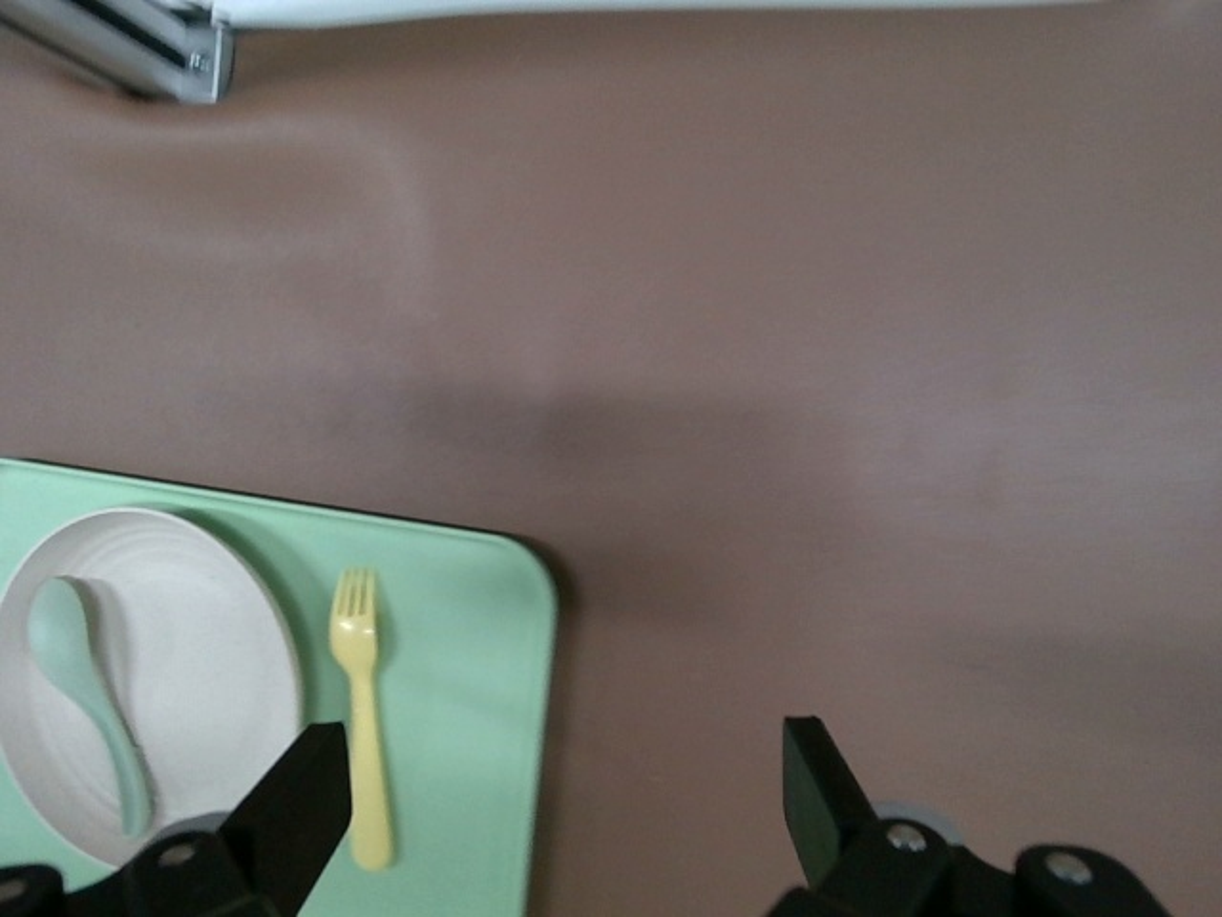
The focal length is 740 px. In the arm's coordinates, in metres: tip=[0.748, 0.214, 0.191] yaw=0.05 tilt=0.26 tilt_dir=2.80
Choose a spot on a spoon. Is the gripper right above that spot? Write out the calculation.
Spoon: at (58, 629)
Spot straight below the gripper: (685, 581)
Error right in the picture ≈ -0.336 m
Error up in the picture ≈ -0.030 m
Picture right, in the arm's axes = (cos(yaw), sin(yaw)) = (cos(0.05), sin(0.05)) = (0.999, 0.050)
Picture up, in the arm's axes = (-sin(yaw), cos(yaw)) = (-0.050, 0.999)
Move = error right · picture right + error up · picture up = -0.336 · (0.999, 0.050) + (-0.030) · (-0.050, 0.999) = (-0.334, -0.047) m
Target = tip + move = (0.748, 0.214) + (-0.334, -0.047) = (0.414, 0.167) m
Length of the move = √((-0.334)² + (-0.047)²) = 0.337 m
Lined up (within 0.02 m)? 0.337 ≥ 0.02, so no
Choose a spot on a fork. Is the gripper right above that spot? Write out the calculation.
Fork: at (354, 610)
Spot straight below the gripper: (685, 581)
Error right in the picture ≈ -0.171 m
Error up in the picture ≈ -0.018 m
Picture right, in the arm's axes = (cos(yaw), sin(yaw)) = (cos(0.05), sin(0.05)) = (0.999, 0.050)
Picture up, in the arm's axes = (-sin(yaw), cos(yaw)) = (-0.050, 0.999)
Move = error right · picture right + error up · picture up = -0.171 · (0.999, 0.050) + (-0.018) · (-0.050, 0.999) = (-0.170, -0.027) m
Target = tip + move = (0.748, 0.214) + (-0.170, -0.027) = (0.578, 0.187) m
Length of the move = √((-0.170)² + (-0.027)²) = 0.172 m
Lined up (within 0.02 m)? 0.172 ≥ 0.02, so no
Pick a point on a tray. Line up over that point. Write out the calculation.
Tray: at (468, 600)
Spot straight below the gripper: (685, 581)
Error right in the picture ≈ -0.108 m
Error up in the picture ≈ -0.012 m
Picture right, in the arm's axes = (cos(yaw), sin(yaw)) = (cos(0.05), sin(0.05)) = (0.999, 0.050)
Picture up, in the arm's axes = (-sin(yaw), cos(yaw)) = (-0.050, 0.999)
Move = error right · picture right + error up · picture up = -0.108 · (0.999, 0.050) + (-0.012) · (-0.050, 0.999) = (-0.107, -0.017) m
Target = tip + move = (0.748, 0.214) + (-0.107, -0.017) = (0.641, 0.197) m
Length of the move = √((-0.107)² + (-0.017)²) = 0.108 m
Already lined up (within 0.02 m)? 0.108 ≥ 0.02, so no
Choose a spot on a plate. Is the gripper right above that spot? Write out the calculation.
Plate: at (193, 648)
Spot straight below the gripper: (685, 581)
Error right in the picture ≈ -0.272 m
Error up in the picture ≈ -0.043 m
Picture right, in the arm's axes = (cos(yaw), sin(yaw)) = (cos(0.05), sin(0.05)) = (0.999, 0.050)
Picture up, in the arm's axes = (-sin(yaw), cos(yaw)) = (-0.050, 0.999)
Move = error right · picture right + error up · picture up = -0.272 · (0.999, 0.050) + (-0.043) · (-0.050, 0.999) = (-0.270, -0.057) m
Target = tip + move = (0.748, 0.214) + (-0.270, -0.057) = (0.478, 0.157) m
Length of the move = √((-0.270)² + (-0.057)²) = 0.276 m
Lined up (within 0.02 m)? 0.276 ≥ 0.02, so no
